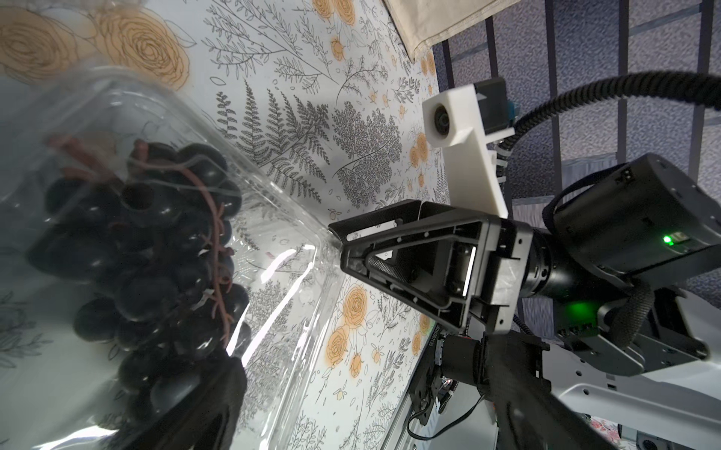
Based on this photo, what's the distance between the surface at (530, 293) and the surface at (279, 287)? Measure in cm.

18.3 cm.

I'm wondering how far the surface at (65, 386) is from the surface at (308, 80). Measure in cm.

23.4 cm.

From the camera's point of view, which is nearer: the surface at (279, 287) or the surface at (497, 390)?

The surface at (497, 390).

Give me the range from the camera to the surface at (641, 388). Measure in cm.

27.6 cm.

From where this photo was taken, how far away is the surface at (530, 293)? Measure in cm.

17.9 cm.

